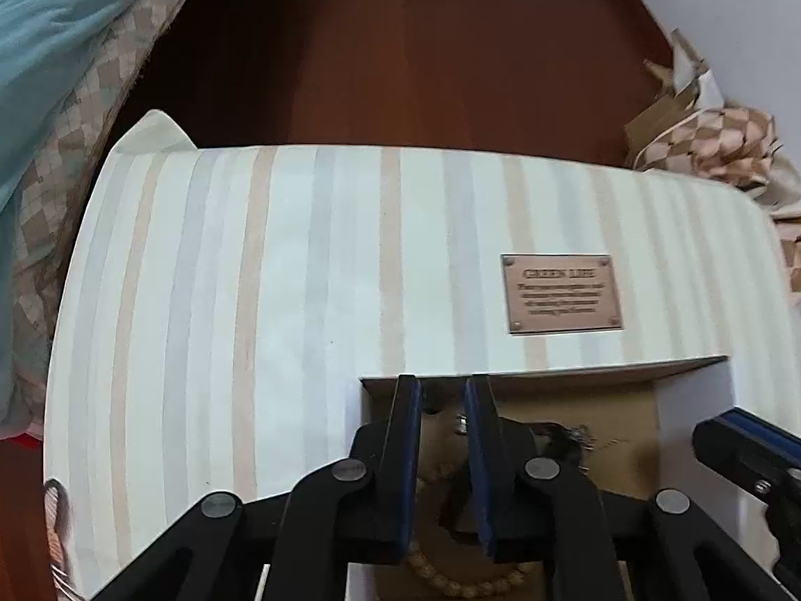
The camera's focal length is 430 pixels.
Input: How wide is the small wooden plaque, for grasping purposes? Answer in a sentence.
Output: I'd put it at 1.8 inches.
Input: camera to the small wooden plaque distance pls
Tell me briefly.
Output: Estimated at 9.7 inches.
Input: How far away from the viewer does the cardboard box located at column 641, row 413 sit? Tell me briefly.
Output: Looks like 8.9 inches.
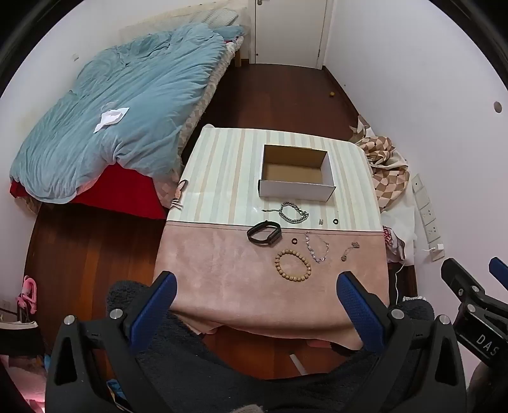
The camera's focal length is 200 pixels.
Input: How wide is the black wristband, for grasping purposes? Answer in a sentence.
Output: I'd put it at 2.9 inches.
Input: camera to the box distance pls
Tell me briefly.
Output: Estimated at 20.8 inches.
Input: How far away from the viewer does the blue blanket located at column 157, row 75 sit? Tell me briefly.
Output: Looks like 24.9 inches.
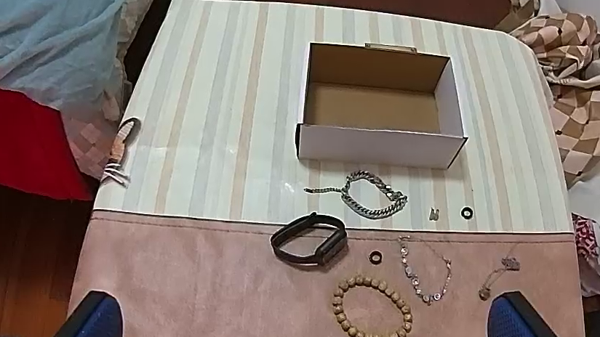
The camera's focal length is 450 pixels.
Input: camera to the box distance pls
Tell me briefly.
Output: Estimated at 21.9 inches.
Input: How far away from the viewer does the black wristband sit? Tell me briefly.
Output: Looks like 18.1 inches.
